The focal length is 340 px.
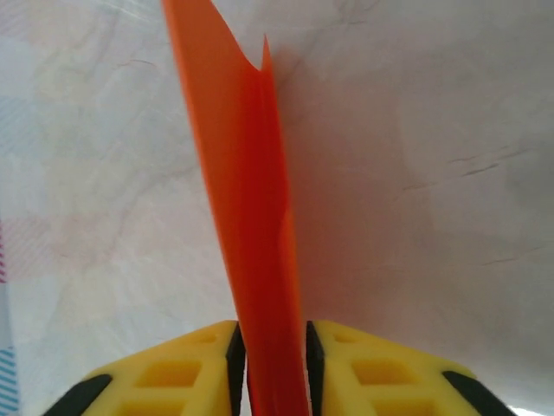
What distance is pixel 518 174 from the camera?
9.4cm

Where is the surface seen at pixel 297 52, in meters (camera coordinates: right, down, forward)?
(0.010, -0.063, 0.136)

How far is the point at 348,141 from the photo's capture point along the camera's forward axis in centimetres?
12.5

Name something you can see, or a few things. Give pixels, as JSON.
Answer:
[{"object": "orange paper", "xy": [260, 243]}]

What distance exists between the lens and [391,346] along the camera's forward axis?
0.239 feet

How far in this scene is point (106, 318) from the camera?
25.7 cm

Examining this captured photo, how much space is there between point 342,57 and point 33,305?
0.404 meters

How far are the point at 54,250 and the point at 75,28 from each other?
0.193 metres

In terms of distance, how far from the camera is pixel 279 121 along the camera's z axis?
0.143 meters

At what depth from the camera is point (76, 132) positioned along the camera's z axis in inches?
10.43

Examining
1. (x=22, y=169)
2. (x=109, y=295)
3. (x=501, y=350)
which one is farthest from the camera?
(x=22, y=169)

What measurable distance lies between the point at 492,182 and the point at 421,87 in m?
0.037

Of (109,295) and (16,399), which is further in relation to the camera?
(16,399)

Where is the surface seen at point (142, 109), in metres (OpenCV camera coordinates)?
(-0.079, -0.061, 0.207)

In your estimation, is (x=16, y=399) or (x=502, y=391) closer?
(x=502, y=391)

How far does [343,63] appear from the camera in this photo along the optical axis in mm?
124

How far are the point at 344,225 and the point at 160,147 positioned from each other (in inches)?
4.82

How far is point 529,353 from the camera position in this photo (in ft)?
0.314
